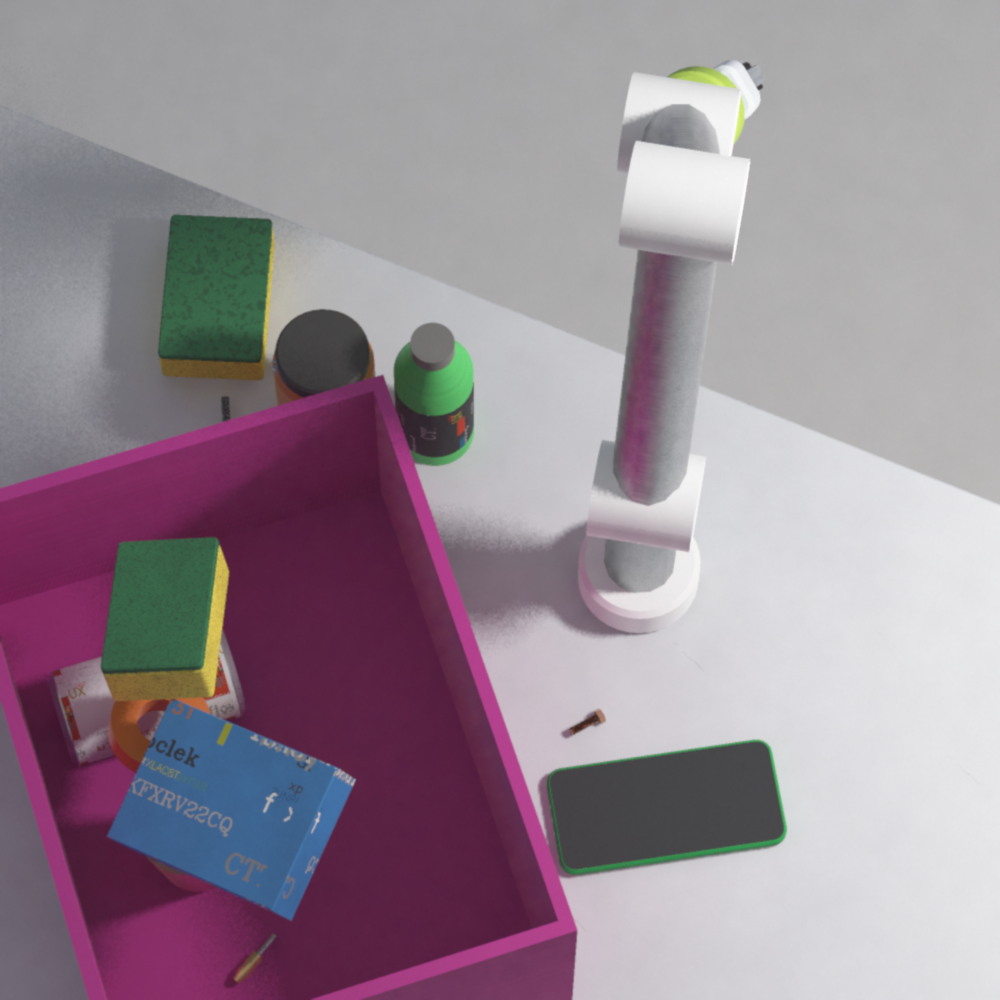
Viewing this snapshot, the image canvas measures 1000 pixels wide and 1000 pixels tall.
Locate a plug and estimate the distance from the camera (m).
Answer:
(252, 961), 2.459 m

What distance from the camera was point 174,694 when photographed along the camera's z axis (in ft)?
7.82

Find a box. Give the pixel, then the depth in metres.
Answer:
(231, 808), 2.356 metres

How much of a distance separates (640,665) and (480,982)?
306 millimetres

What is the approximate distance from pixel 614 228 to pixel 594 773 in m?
1.06

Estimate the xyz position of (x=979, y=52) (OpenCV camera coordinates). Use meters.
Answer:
(0.459, -0.428, 3.554)

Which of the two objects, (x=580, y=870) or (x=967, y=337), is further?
(x=967, y=337)

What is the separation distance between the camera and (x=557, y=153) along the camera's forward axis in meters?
3.51

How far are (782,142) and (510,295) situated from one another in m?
0.30

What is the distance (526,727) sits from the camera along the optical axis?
8.318 feet

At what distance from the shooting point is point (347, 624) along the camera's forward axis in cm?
256.1

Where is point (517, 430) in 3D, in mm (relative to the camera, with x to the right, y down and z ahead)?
(12, -49, 2622)

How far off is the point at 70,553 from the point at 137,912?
0.25 meters

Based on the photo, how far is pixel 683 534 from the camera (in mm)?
2417

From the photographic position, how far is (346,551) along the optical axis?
258.2cm

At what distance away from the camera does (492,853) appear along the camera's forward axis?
8.192 feet

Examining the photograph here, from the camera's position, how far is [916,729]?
8.318 feet

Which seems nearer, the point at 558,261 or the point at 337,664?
the point at 337,664
